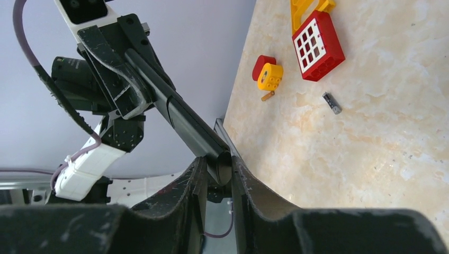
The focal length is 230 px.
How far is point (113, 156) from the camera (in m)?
0.404
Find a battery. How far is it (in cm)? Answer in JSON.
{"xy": [328, 96], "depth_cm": 37.2}
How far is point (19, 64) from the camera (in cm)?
59.9
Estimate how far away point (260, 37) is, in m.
0.601
